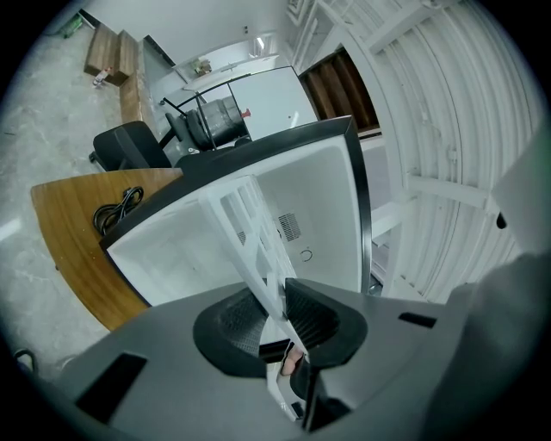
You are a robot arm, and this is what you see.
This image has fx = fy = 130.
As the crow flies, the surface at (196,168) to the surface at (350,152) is 16.7cm.
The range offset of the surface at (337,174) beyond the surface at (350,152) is 2.0cm.
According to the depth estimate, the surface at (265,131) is 135.0cm from the camera.
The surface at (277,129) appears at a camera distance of 135.0cm.
